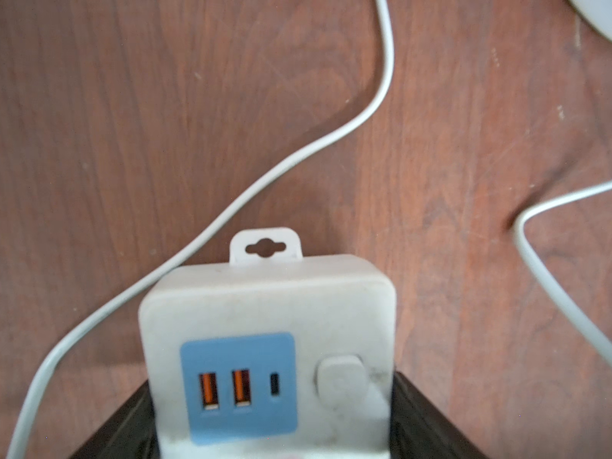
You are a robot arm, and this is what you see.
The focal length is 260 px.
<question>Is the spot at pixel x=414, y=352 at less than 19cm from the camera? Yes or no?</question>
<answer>yes</answer>
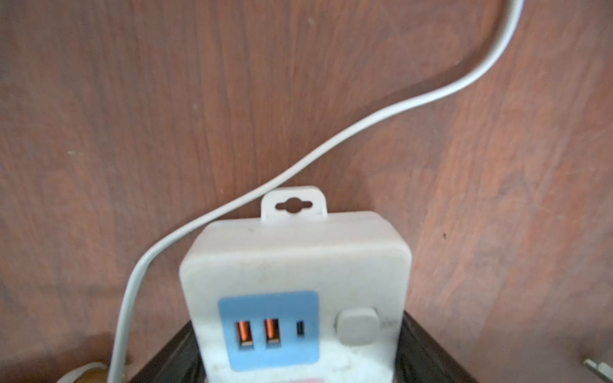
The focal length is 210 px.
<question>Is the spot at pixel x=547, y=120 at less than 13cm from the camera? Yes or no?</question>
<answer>yes</answer>
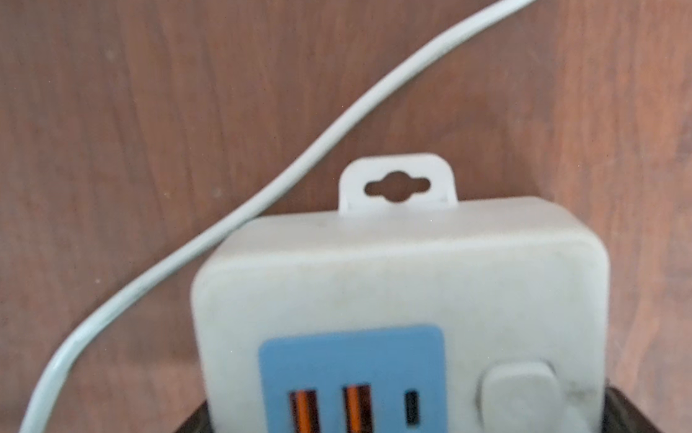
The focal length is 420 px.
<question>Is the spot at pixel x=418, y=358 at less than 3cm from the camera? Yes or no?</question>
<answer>no</answer>
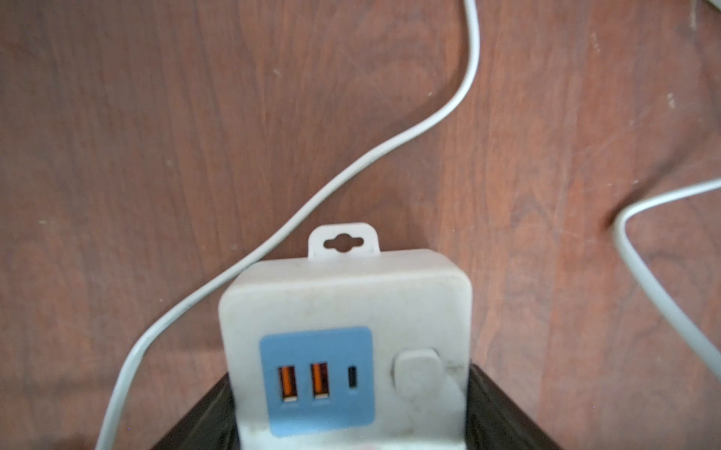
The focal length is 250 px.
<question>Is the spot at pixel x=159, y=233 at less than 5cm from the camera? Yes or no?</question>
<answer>no</answer>
